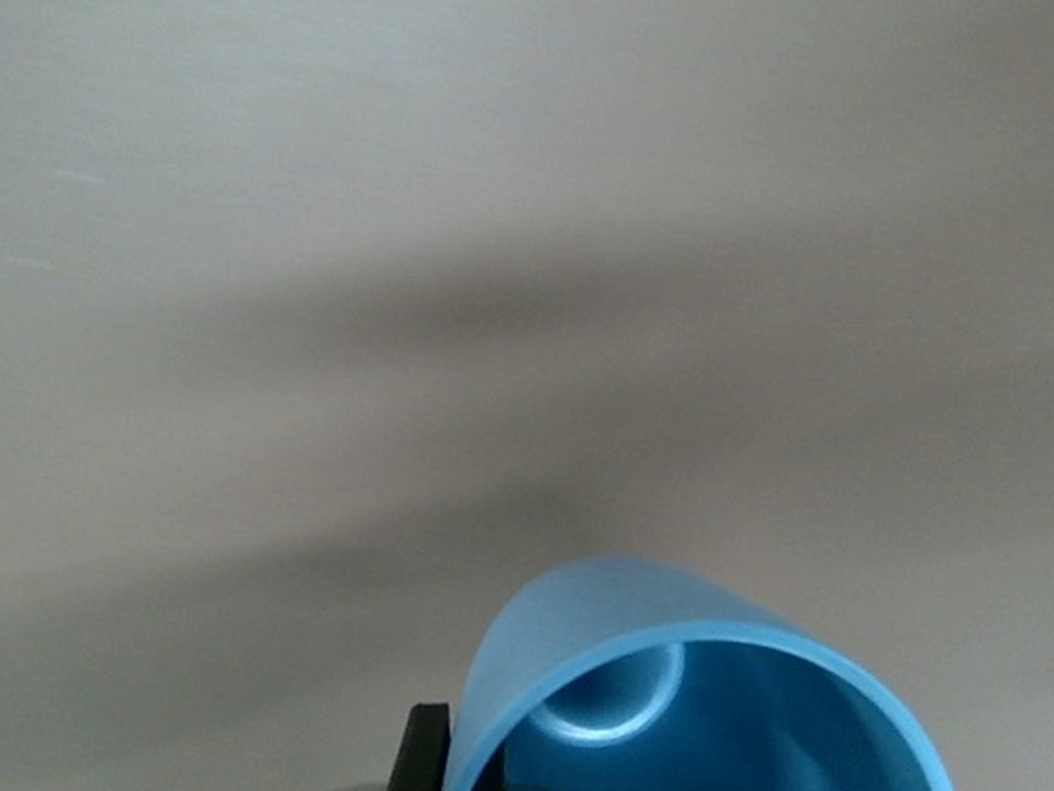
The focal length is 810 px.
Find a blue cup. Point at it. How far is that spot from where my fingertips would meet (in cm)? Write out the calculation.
Where the fingertips would meet: at (455, 753), depth ≈ 16.4 cm
Blue cup: at (636, 689), depth ≈ 22.4 cm
Forward = object depth − fingertip depth = 22.4 − 16.4 = 6.0 cm
Right of the fingertips ≈ 4.6 cm
Down from the fingertips ≈ 0.5 cm
Distance = √(forward² + right² + down²) = √(6.0² + 4.6² + 0.5²) = 7.6 cm
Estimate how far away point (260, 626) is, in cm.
29.1
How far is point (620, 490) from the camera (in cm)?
29.0
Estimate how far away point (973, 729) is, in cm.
35.2
